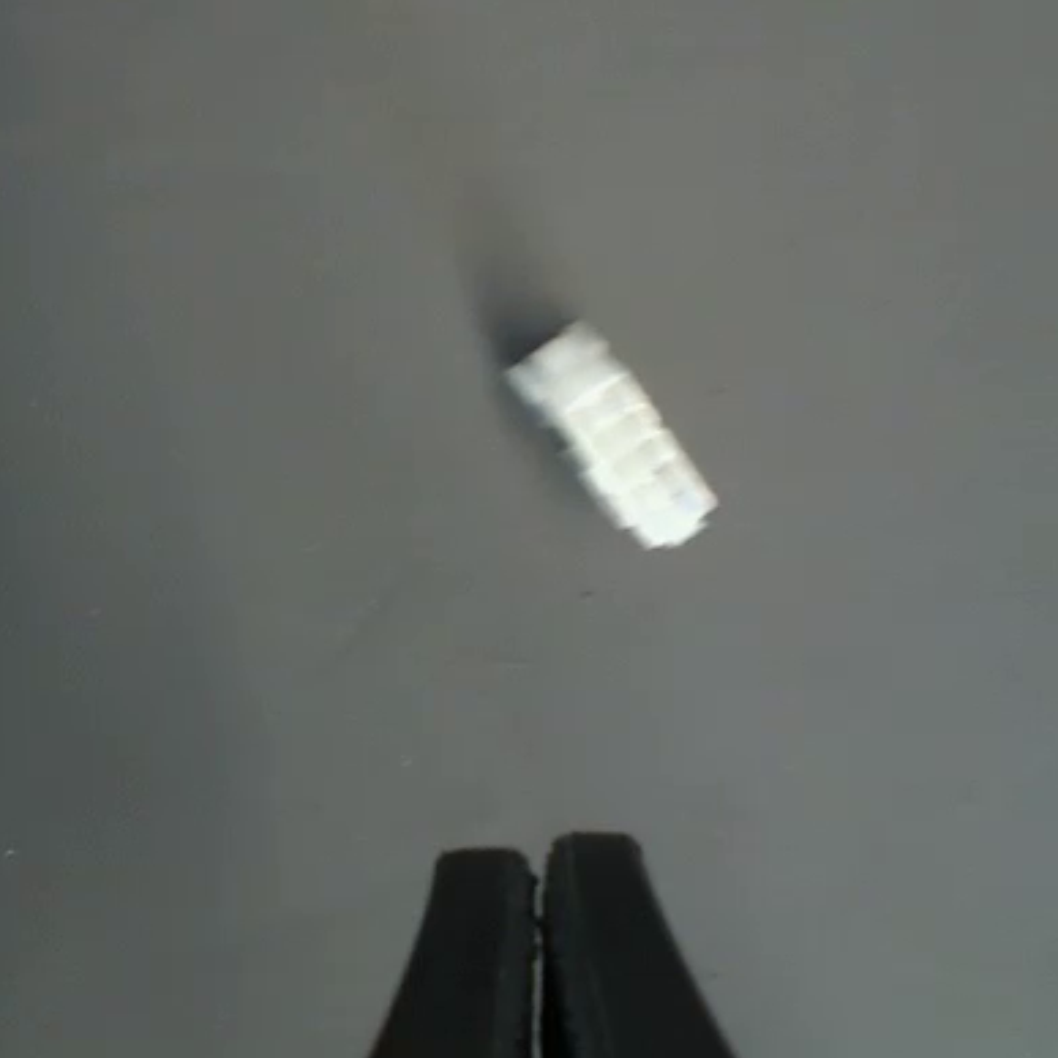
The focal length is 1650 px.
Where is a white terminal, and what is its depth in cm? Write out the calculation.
Pixel: (573, 385)
Edges: (547, 345), (689, 538)
Size in the image = √((689 − 547)² + (538 − 345)²) = 240 px
Actual size ≈ 3.2 cm
Distance = focal length × actual size ÷ size in the image = 1650 × 3.2 ÷ 240 = 22.0 cm
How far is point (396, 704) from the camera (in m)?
0.228
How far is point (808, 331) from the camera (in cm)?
22.6
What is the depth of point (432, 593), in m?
0.225
